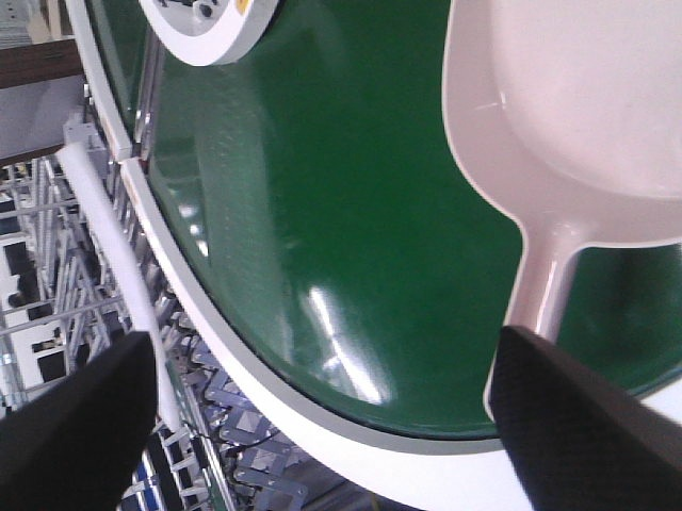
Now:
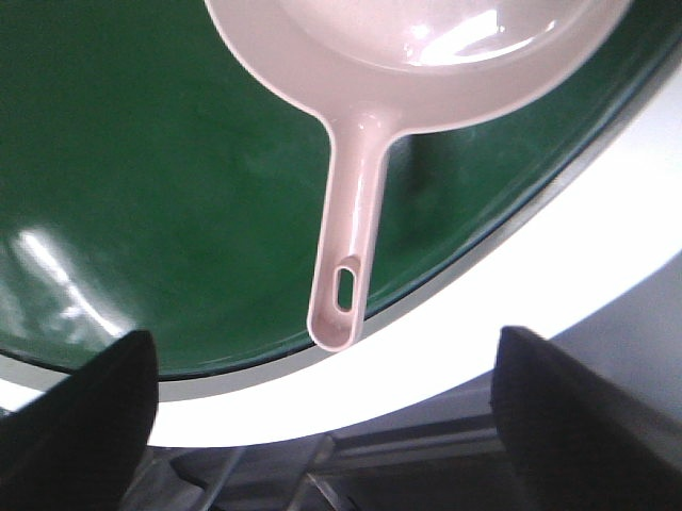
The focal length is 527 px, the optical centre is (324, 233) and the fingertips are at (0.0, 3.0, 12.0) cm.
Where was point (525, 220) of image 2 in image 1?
out of view
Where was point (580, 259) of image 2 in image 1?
out of view
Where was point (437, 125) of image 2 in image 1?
[631, 242]
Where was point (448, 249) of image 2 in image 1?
[653, 371]
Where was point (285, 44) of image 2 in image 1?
[507, 158]
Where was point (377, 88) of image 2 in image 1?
[583, 202]
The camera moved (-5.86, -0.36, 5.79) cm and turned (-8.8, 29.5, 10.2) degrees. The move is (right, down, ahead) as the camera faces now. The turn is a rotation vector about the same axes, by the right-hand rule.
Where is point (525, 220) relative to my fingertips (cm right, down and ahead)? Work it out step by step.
Match in image 1: out of view, so can't triangulate
Estimated depth ≈ 27.9 cm
Right of the camera = (x − centre x) × depth / focal length = (525 − 324) × 27.9 / 527 = 10.6 cm
Down from the camera = (y − centre y) × depth / focal length = (220 − 233) × 27.9 / 527 = -0.7 cm
Offset = (right, down, depth) − fingertips = (10.6, -0.7, 27.9) − (0.0, 3.0, 12.0) = (10.6, -3.7, 15.9) cm
Would closing now pinch that exact spot? no
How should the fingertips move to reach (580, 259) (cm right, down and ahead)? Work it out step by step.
Match in image 1: out of view, so can't triangulate
Estimated depth ≈ 27.2 cm
Right of the camera = (x − centre x) × depth / focal length = (580 − 324) × 27.2 / 527 = 13.2 cm
Down from the camera = (y − centre y) × depth / focal length = (259 − 233) × 27.2 / 527 = 1.3 cm
Offset = (right, down, depth) − fingertips = (13.2, 1.3, 27.2) − (0.0, 3.0, 12.0) = (13.2, -1.7, 15.2) cm
Would closing now pinch that exact spot? no
